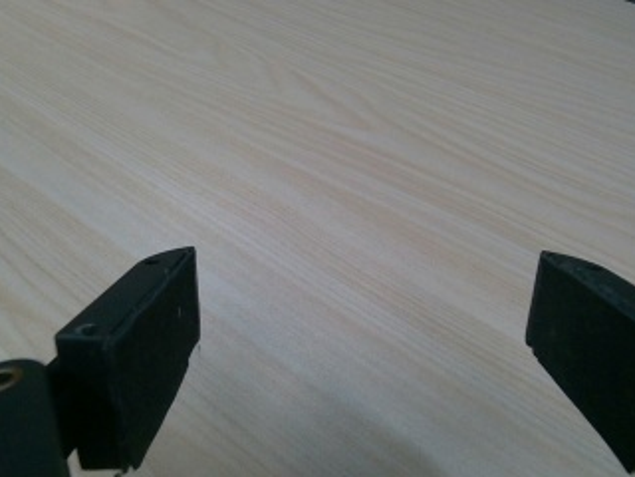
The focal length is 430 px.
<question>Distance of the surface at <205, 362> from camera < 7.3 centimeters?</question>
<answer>nope</answer>
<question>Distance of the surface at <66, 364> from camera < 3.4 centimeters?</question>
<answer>nope</answer>
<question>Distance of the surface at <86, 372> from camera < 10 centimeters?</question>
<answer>yep</answer>
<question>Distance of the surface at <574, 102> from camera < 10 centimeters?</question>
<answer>nope</answer>
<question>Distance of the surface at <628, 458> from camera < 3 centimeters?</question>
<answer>nope</answer>
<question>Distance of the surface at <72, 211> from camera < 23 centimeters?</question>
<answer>yep</answer>
